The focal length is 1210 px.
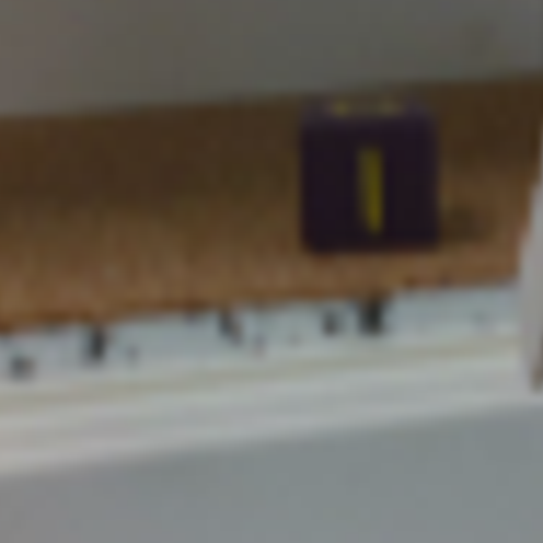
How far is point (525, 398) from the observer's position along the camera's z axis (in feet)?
0.815

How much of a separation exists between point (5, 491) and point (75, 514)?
0.014 metres

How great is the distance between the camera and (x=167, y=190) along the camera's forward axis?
0.385 m

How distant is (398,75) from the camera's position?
0.562 meters

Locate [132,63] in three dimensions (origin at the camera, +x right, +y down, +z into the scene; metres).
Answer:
(-0.060, -0.091, 0.534)

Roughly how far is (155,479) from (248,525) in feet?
0.066

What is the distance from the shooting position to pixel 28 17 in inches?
20.46

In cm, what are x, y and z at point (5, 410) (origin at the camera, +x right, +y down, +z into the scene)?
(-5.5, 2.9, 25.3)

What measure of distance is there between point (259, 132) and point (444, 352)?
21.9cm

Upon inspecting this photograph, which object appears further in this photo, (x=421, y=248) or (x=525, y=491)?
(x=421, y=248)

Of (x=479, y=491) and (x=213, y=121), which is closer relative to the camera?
(x=479, y=491)

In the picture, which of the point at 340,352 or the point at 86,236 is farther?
the point at 86,236

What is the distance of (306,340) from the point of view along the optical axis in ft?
0.913

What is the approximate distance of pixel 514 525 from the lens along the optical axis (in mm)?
241

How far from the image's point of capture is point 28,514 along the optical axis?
22.9 centimetres

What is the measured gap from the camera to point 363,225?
0.980 ft

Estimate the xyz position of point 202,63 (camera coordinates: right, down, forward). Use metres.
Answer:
(-0.031, -0.092, 0.541)

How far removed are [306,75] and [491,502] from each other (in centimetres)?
34.1

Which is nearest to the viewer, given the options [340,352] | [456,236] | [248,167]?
[340,352]

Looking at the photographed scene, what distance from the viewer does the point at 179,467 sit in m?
0.236

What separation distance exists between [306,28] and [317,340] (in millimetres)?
297

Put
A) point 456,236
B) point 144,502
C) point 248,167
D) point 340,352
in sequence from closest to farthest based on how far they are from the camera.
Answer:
point 144,502 < point 340,352 < point 456,236 < point 248,167

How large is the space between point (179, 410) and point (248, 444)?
19mm
